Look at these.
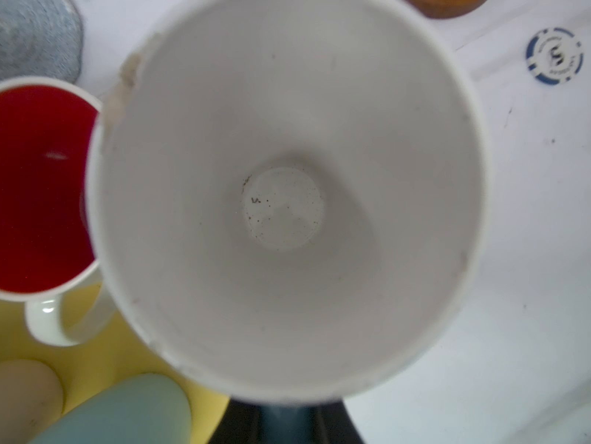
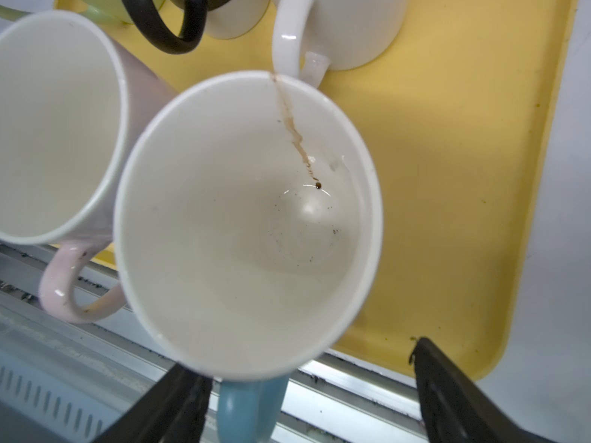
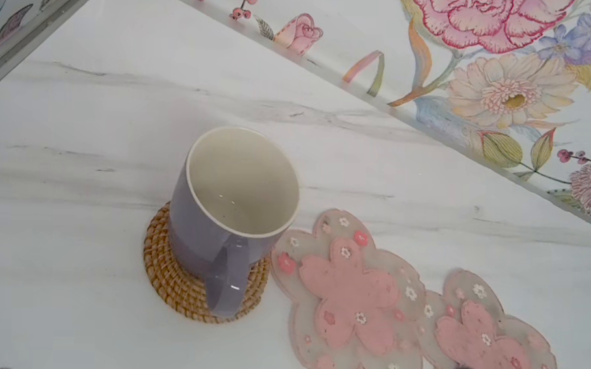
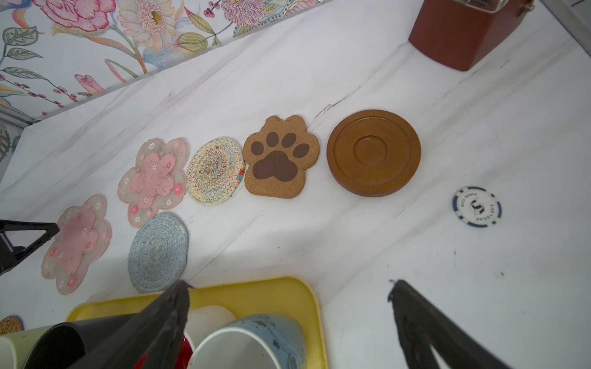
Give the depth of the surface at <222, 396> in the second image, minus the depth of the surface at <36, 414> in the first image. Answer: -2.4 inches.
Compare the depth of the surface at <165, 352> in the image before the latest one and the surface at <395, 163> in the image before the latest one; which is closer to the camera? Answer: The surface at <165, 352> in the image before the latest one.
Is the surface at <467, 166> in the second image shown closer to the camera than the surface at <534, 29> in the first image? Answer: Yes.
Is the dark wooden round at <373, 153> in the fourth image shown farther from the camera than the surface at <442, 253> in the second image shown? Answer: Yes.
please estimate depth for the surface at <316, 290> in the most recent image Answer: 9.2 inches.
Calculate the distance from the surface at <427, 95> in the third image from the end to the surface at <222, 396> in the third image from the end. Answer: 7.2 inches.
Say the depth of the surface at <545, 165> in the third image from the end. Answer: 5.5 inches.
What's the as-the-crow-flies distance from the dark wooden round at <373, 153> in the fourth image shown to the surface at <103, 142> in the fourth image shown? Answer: 21.2 inches.
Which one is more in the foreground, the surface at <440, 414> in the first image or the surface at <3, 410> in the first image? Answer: The surface at <3, 410> in the first image.
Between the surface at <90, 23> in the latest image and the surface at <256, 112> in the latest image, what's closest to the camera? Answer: The surface at <256, 112> in the latest image.
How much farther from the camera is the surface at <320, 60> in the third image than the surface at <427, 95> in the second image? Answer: 17.7 inches.
